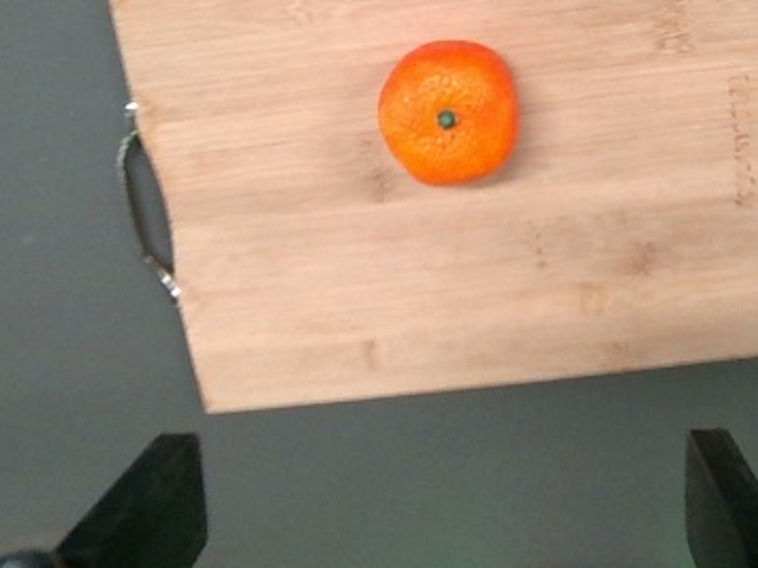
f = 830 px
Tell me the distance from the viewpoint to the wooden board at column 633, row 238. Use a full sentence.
From where the picture was taken, the wooden board at column 633, row 238 is about 17 inches away.
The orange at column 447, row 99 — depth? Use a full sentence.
From the lens, the orange at column 447, row 99 is about 14 inches away.
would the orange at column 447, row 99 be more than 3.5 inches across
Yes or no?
No
